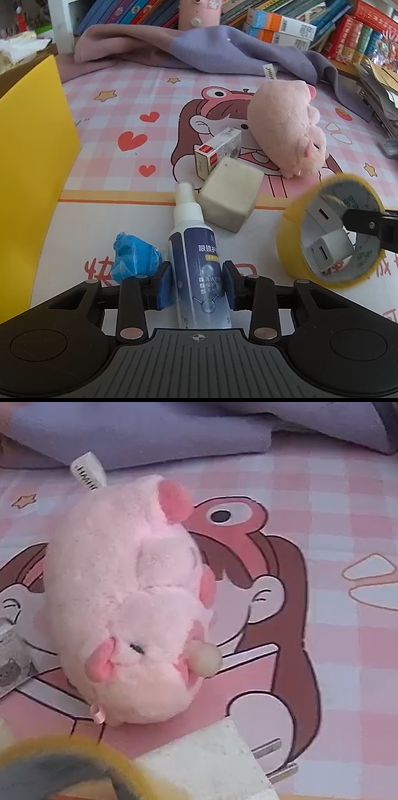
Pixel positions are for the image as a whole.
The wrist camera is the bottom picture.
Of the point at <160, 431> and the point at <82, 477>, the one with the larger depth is the point at <160, 431>.
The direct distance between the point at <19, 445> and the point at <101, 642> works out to thirty centimetres.
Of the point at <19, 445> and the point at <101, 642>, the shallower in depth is the point at <101, 642>.
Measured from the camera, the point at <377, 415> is thirty-seven centimetres away.
